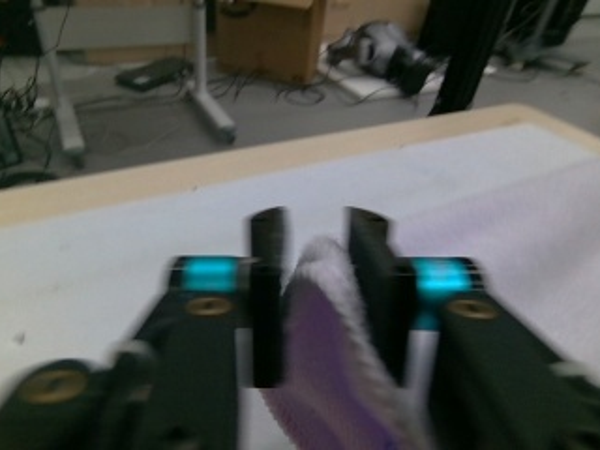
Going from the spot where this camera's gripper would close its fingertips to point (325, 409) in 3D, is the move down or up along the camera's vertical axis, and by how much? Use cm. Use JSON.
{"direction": "down", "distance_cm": 3.5}

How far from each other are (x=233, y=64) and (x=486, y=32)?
148.4cm

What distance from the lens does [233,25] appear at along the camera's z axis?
215.9 cm

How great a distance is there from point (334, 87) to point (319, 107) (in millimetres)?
310

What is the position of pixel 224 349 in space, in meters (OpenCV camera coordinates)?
(-0.011, 0.018, 0.059)

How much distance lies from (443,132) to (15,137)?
1.67 meters

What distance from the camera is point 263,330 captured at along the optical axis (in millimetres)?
84

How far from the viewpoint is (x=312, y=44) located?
214.9 centimetres

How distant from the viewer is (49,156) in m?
1.48

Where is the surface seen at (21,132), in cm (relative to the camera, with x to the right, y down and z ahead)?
(-113.1, -37.8, 157.8)

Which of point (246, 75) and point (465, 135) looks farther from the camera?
point (246, 75)

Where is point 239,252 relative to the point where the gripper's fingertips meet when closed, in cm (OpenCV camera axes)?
(-4.1, 1.0, 14.1)

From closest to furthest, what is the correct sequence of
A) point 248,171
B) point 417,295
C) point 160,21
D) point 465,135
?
1. point 417,295
2. point 248,171
3. point 465,135
4. point 160,21

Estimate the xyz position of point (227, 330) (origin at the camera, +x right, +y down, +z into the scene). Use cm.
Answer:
(-1.1, 1.7, 6.3)

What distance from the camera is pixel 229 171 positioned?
35.0cm

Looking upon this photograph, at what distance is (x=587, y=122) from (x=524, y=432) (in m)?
2.75

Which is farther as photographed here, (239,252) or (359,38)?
(359,38)

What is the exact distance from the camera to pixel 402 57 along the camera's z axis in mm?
2307

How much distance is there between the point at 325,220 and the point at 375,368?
8.26 inches

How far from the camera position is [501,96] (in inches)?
96.14

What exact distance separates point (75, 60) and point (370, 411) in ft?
8.73

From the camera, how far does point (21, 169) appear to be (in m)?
1.39

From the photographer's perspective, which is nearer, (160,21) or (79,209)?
(79,209)

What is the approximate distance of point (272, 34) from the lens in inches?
84.29

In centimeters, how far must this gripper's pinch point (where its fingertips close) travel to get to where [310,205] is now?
18.9

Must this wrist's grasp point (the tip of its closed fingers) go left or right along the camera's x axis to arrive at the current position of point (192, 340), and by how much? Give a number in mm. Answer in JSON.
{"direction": "left", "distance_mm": 19}

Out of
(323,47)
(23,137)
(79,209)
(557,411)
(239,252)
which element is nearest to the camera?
(557,411)
